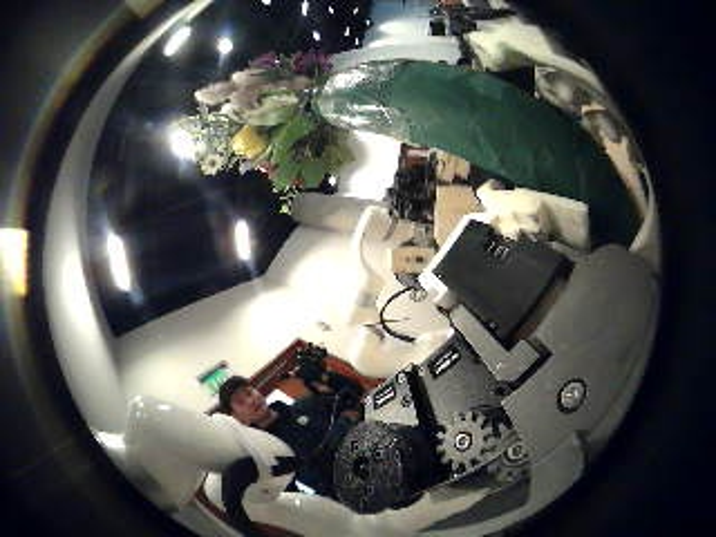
range to the spot at pixel (426, 352): 0.4 m
deeper of the spot at pixel (260, 325) and the spot at pixel (267, 345): the spot at pixel (260, 325)
distance from camera to the spot at pixel (209, 336): 1.4 m
depth reading for the spot at pixel (372, 345): 0.5 m
camera-to-spot at pixel (314, 249) distance: 2.7 m
the spot at pixel (260, 314) distance from viewpoint: 1.8 m
